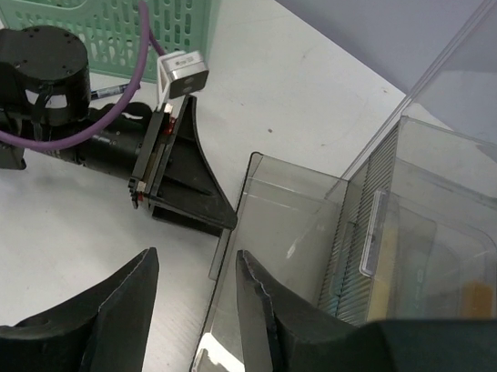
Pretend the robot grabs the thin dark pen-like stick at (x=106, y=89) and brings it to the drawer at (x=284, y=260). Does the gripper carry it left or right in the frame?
right

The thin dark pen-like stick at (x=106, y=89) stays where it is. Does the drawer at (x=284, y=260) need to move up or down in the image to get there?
up

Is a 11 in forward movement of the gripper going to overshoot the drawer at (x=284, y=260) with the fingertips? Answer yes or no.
Yes

